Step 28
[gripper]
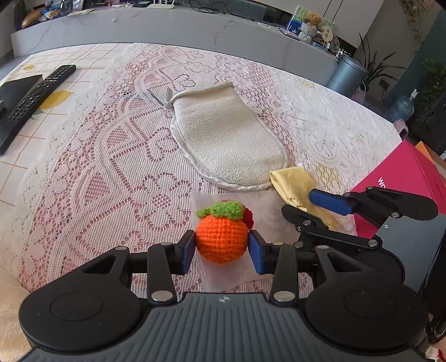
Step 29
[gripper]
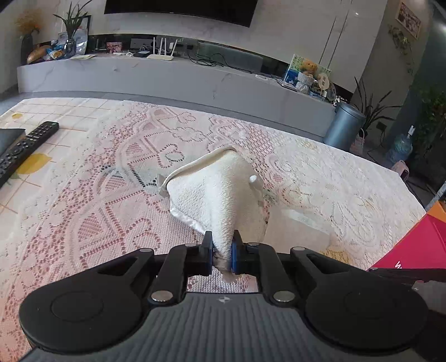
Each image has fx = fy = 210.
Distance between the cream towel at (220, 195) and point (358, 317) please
approx. 13.1 centimetres
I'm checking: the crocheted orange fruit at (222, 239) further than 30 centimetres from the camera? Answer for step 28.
no
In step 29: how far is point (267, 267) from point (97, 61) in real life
approx. 176.8 centimetres
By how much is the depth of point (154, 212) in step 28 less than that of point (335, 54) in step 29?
117.8 centimetres
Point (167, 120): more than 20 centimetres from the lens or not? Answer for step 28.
yes
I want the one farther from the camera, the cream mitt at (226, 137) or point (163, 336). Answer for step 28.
the cream mitt at (226, 137)
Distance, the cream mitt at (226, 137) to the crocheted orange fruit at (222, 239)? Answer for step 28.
approx. 14.2 centimetres
